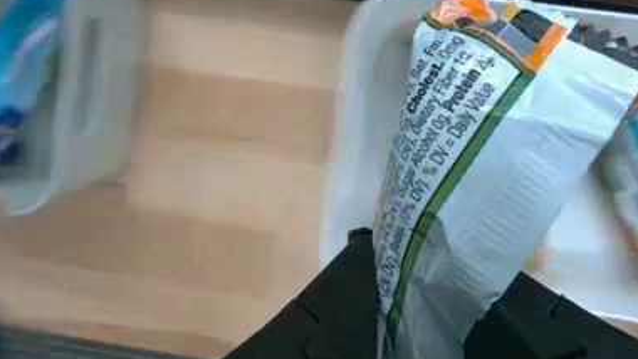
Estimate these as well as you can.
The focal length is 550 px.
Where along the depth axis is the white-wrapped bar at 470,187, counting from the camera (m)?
0.075 m
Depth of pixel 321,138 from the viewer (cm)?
32.1 cm
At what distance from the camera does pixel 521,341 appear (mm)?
65 mm
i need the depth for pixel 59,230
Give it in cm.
35.8 cm
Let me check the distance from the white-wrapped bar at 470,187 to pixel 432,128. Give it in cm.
1.1 cm
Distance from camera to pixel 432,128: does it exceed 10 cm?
Nope
